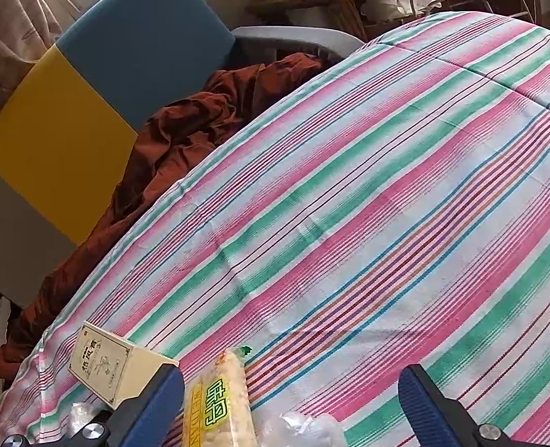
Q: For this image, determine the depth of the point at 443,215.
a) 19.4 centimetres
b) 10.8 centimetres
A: a
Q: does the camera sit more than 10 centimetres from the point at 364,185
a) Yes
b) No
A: a
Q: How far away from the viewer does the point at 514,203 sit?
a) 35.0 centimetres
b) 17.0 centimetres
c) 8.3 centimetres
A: b
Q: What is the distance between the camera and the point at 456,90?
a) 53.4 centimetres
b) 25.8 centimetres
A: b
